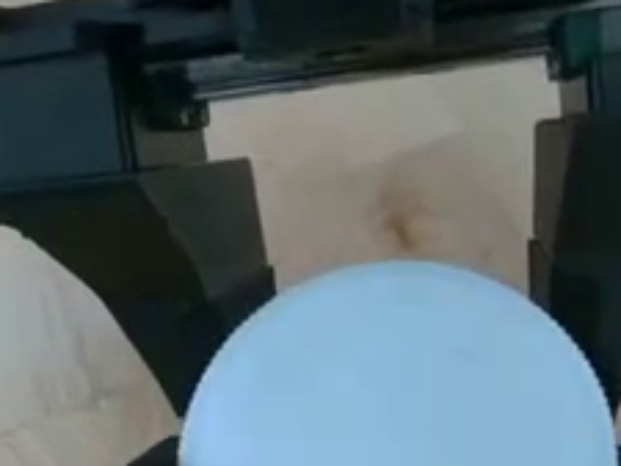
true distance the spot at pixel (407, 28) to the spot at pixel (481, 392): 4.0 centimeters.
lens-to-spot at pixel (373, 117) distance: 23.2 centimeters.
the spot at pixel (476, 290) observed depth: 9.4 centimeters.
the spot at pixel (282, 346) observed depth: 9.3 centimeters.
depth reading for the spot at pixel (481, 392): 8.8 centimeters.
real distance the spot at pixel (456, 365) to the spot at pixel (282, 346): 1.8 centimeters.
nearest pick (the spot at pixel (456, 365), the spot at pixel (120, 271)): The spot at pixel (456, 365).
